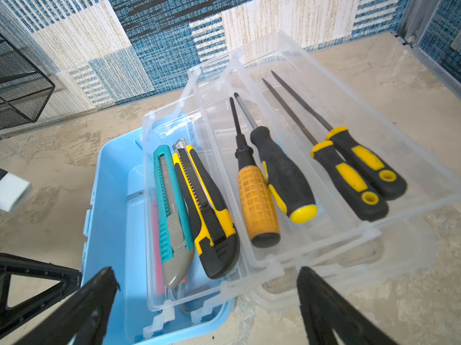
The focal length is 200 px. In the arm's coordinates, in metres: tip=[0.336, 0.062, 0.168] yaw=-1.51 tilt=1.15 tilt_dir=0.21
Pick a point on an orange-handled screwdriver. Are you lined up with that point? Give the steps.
Orange-handled screwdriver: at (257, 203)
Spot straight below the gripper: (246, 307)
Offset right in the image ≈ 0.031 m
Offset up in the image ≈ 0.051 m
Image right, in the arm's axes = (cos(yaw), sin(yaw)) = (cos(-1.51), sin(-1.51)) = (0.061, -0.998)
Image up, in the arm's axes = (-sin(yaw), cos(yaw)) = (0.998, 0.061)
Move = offset right * image right + offset up * image up = 0.031 * (0.061, -0.998) + 0.051 * (0.998, 0.061) = (0.053, -0.028) m
Goal = tip + move = (0.336, 0.062) + (0.053, -0.028) = (0.389, 0.034) m
Distance to move = sqrt(0.053^2 + (-0.028)^2) = 0.060 m
Lined up (within 0.02 m)? 0.060 >= 0.02, so no
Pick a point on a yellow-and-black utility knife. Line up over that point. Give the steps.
Yellow-and-black utility knife: at (207, 214)
Spot straight below the gripper: (246, 307)
Offset right in the image ≈ -0.014 m
Offset up in the image ≈ 0.061 m
Image right, in the arm's axes = (cos(yaw), sin(yaw)) = (cos(-1.51), sin(-1.51)) = (0.061, -0.998)
Image up, in the arm's axes = (-sin(yaw), cos(yaw)) = (0.998, 0.061)
Move = offset right * image right + offset up * image up = -0.014 * (0.061, -0.998) + 0.061 * (0.998, 0.061) = (0.060, 0.018) m
Goal = tip + move = (0.336, 0.062) + (0.060, 0.018) = (0.396, 0.080) m
Distance to move = sqrt(0.060^2 + 0.018^2) = 0.063 m
Lined up before the move (within 0.02 m)? 0.063 >= 0.02, so no
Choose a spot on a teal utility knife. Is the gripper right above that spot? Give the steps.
Teal utility knife: at (170, 203)
Spot straight below the gripper: (246, 307)
Offset right in the image ≈ -0.060 m
Offset up in the image ≈ 0.085 m
Image right, in the arm's axes = (cos(yaw), sin(yaw)) = (cos(-1.51), sin(-1.51)) = (0.061, -0.998)
Image up, in the arm's axes = (-sin(yaw), cos(yaw)) = (0.998, 0.061)
Move = offset right * image right + offset up * image up = -0.060 * (0.061, -0.998) + 0.085 * (0.998, 0.061) = (0.081, 0.065) m
Goal = tip + move = (0.336, 0.062) + (0.081, 0.065) = (0.417, 0.127) m
Distance to move = sqrt(0.081^2 + 0.065^2) = 0.104 m
Lined up (within 0.02 m)? 0.104 >= 0.02, so no
